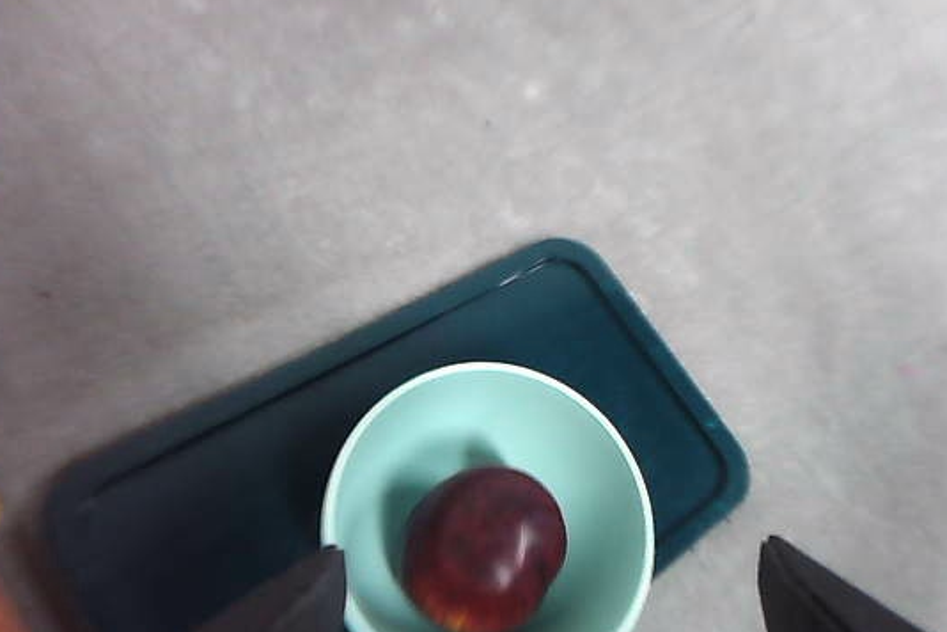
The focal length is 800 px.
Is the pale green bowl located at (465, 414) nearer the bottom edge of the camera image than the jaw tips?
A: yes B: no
B: no
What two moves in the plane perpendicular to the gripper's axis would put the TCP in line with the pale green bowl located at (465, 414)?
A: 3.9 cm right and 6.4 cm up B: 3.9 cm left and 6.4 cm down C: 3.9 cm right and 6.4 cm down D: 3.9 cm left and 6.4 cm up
B: 3.9 cm left and 6.4 cm down
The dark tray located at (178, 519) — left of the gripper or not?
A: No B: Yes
B: Yes
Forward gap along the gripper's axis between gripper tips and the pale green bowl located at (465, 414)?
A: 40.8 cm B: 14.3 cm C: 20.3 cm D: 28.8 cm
C: 20.3 cm
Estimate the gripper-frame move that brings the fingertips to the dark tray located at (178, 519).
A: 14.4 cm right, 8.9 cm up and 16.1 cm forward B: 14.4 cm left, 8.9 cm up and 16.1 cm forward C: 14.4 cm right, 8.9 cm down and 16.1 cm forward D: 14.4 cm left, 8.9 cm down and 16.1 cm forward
D: 14.4 cm left, 8.9 cm down and 16.1 cm forward
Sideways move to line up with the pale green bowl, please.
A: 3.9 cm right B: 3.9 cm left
B: 3.9 cm left
